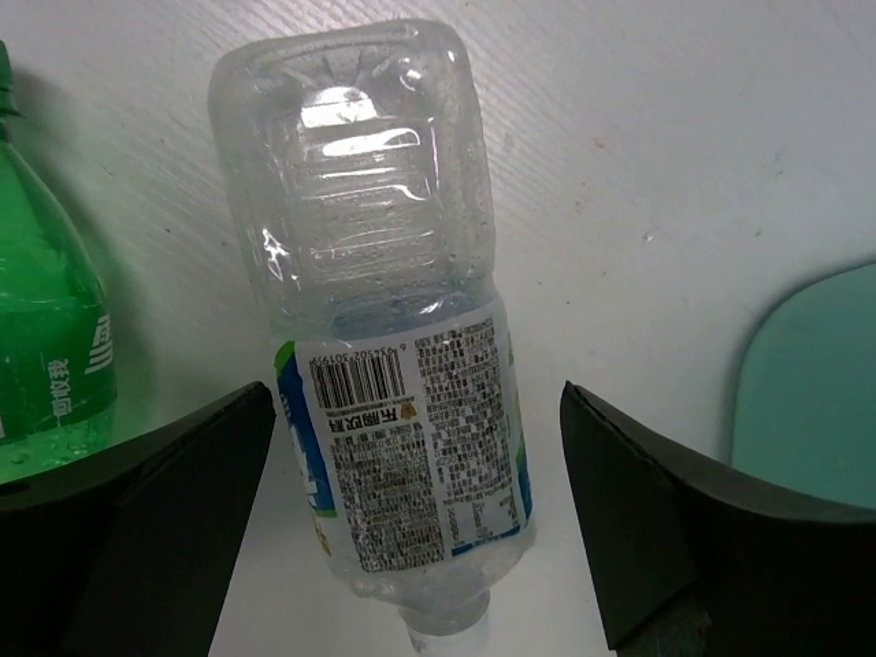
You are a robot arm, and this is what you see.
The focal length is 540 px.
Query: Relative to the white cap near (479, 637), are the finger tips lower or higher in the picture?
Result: higher
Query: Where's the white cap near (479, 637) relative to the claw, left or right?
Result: right
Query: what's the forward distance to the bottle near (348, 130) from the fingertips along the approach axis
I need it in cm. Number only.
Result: 7.6
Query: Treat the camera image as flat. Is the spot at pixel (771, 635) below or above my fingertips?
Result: below
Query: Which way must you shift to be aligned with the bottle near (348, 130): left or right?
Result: left
